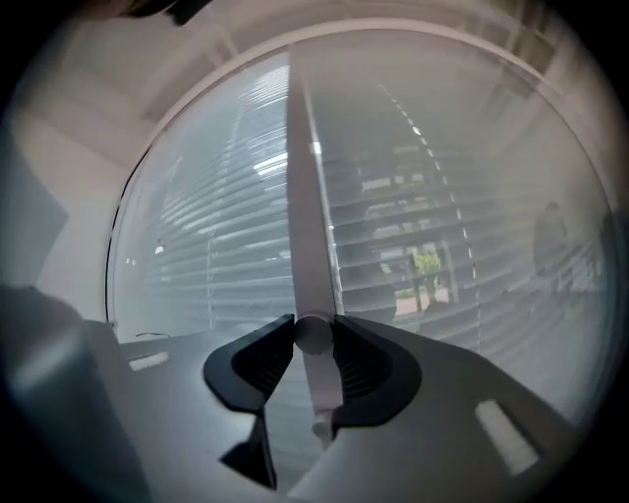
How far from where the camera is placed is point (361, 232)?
0.142m

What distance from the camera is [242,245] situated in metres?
0.177

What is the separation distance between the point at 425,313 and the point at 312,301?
109mm

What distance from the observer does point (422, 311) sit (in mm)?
116

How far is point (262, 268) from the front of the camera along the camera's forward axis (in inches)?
6.45

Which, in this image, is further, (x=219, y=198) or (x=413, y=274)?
(x=219, y=198)

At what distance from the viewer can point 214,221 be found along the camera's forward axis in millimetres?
196

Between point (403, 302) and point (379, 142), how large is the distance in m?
0.184

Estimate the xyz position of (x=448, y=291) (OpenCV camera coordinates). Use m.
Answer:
(0.130, 0.041, 0.111)

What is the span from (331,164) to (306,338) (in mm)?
179

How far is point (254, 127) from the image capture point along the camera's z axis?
0.713 feet

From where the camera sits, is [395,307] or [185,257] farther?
[185,257]

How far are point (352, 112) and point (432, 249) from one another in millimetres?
216

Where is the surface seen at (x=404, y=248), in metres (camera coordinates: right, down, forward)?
(0.086, 0.000, 0.130)

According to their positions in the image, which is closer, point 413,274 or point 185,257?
point 413,274

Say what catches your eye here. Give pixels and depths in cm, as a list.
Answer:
- slim tilt wand (313, 339): 9.9 cm

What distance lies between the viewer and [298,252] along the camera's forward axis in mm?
114

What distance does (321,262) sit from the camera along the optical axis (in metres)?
0.110
